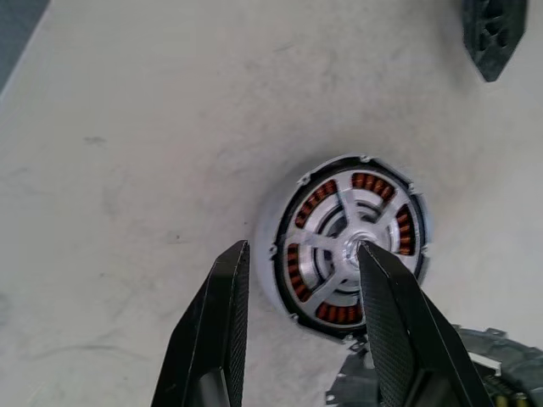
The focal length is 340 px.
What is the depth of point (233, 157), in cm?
17.8
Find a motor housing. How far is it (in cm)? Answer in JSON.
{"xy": [267, 254], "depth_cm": 16.3}
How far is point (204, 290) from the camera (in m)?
0.08
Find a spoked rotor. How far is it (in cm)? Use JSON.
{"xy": [330, 240], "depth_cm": 16.6}
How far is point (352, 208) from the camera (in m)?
0.17
